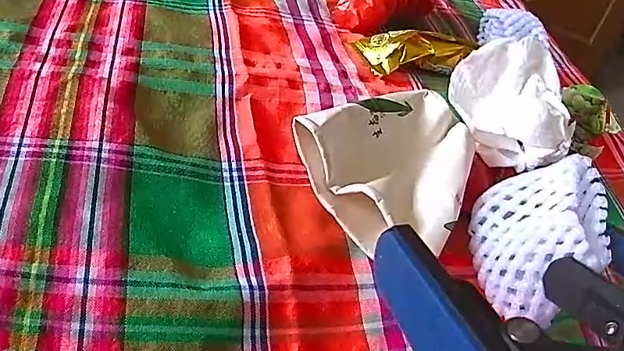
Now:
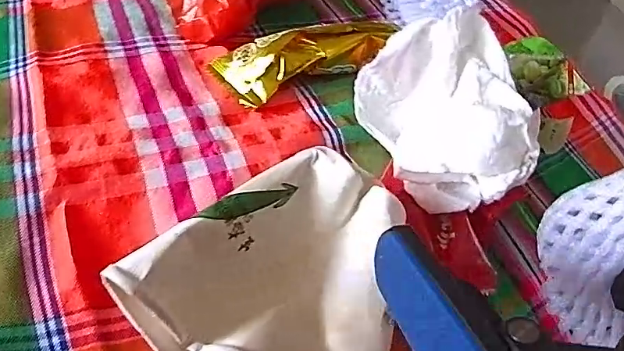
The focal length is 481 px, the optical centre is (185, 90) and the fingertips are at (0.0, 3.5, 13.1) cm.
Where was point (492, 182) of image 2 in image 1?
[534, 152]
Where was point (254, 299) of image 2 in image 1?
[378, 167]
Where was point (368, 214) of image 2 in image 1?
[452, 142]
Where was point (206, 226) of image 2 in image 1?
[358, 109]
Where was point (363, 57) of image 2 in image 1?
[459, 60]
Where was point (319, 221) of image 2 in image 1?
[422, 135]
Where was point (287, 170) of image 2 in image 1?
[407, 96]
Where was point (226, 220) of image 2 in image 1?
[370, 110]
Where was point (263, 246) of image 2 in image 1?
[387, 138]
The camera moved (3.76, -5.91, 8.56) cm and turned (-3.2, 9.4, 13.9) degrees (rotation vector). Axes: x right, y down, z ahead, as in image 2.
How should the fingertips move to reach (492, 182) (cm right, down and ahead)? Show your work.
Match in image 1: (534, 152)
Lens distortion: too large to triangulate
Depth: about 15.7 cm
Right of the camera: about 12.0 cm
Down from the camera: about 3.6 cm
From the fingertips = (right, down, depth) - fingertips = (12.0, 3.6, 15.7) - (0.0, 3.5, 13.1) = (12.0, 0.1, 2.6) cm
Would the fingertips close on that exact spot? no
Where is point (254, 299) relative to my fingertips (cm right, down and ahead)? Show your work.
Match in image 1: (378, 167)
Lens distortion: large, but it mostly cancels out here
Corrected for the turn = (378, 167) rotated by (3.2, -9.4, -13.9) degrees = (300, 100)
Parallax in y = 100 - 299 = -199 px
Pixels from centre = 100 - 90 = 10 px
Depth = (focal length * move down - pixels from centre * move ahead) / parallax = (481 * (-5.91) - 10 * 8.56) / (-199) = (-2842.71 - 85.6) / (-199) = -2928.31 / (-199) = 14.7 cm
Right of the camera: about 2.3 cm
Down from the camera: about 6.9 cm
From the fingertips = (right, down, depth) - fingertips = (2.3, 6.9, 14.7) - (0.0, 3.5, 13.1) = (2.3, 3.4, 1.6) cm
Would the fingertips close on that exact spot? no
